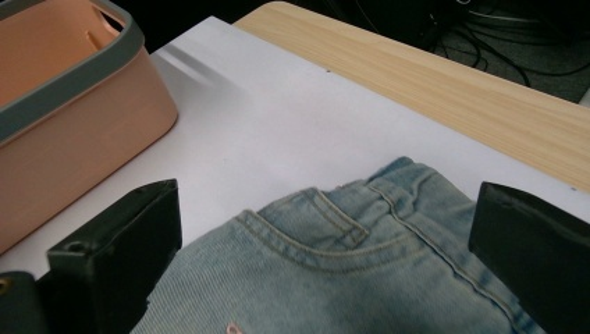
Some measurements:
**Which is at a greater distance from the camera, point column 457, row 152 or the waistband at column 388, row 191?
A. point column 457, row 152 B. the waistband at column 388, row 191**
A

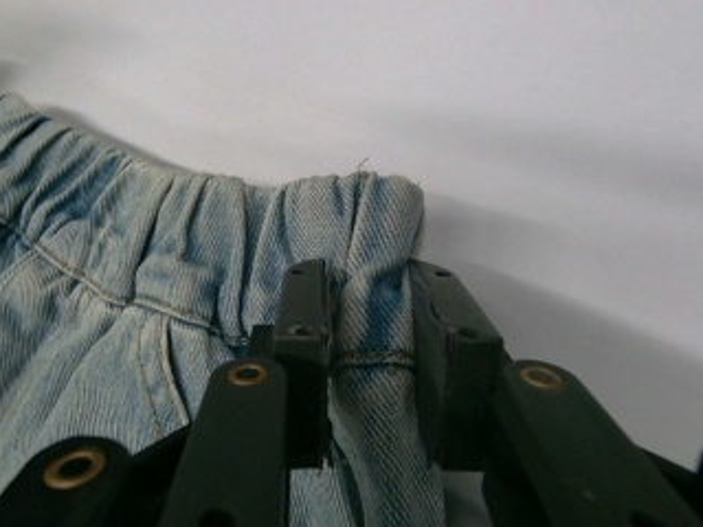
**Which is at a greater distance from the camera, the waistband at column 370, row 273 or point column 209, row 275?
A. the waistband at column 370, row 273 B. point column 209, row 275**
B

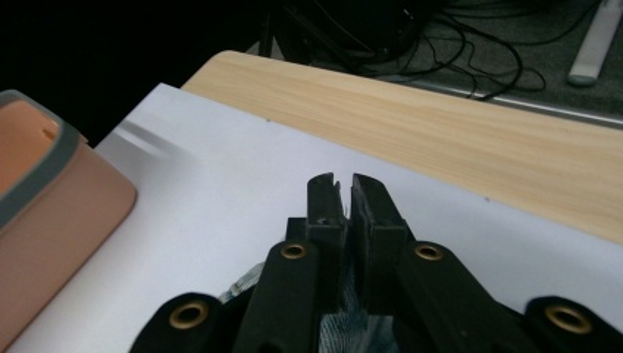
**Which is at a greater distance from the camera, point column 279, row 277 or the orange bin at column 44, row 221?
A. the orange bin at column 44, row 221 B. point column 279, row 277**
A

